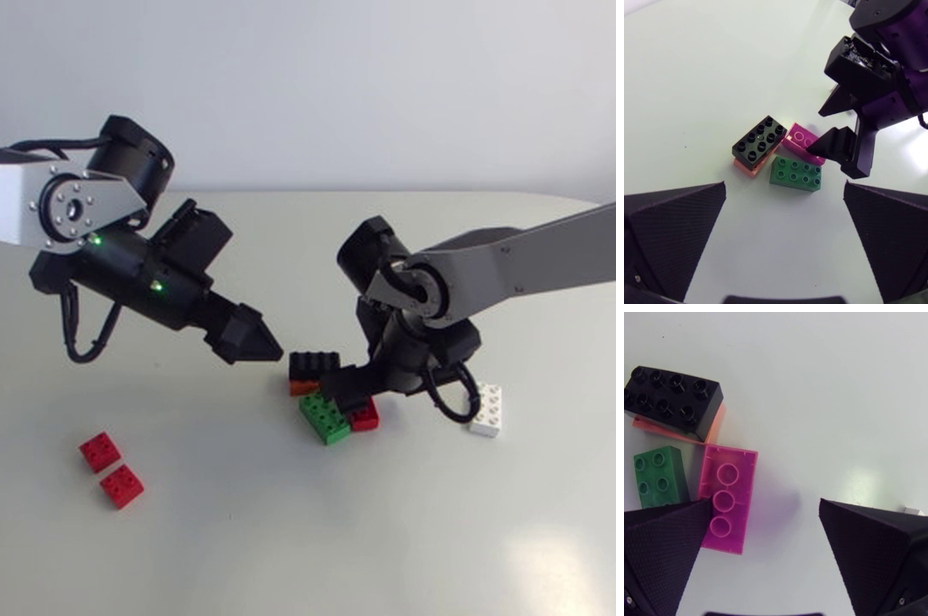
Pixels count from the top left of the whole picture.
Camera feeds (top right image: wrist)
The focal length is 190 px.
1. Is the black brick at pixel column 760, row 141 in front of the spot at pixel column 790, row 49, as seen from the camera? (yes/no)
Yes.
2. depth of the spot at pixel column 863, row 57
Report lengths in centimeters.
Looking through the camera, the spot at pixel column 863, row 57 is about 14.7 centimeters away.
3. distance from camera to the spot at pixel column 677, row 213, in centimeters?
The spot at pixel column 677, row 213 has a depth from the camera of 6.6 centimeters.
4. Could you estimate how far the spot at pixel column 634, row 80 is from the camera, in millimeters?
Seen from the camera, the spot at pixel column 634, row 80 lies at a depth of 240 millimeters.
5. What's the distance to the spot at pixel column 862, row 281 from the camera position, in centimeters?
Relative to the camera, the spot at pixel column 862, row 281 sits at a depth of 21.7 centimeters.
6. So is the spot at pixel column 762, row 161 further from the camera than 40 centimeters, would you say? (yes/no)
No.
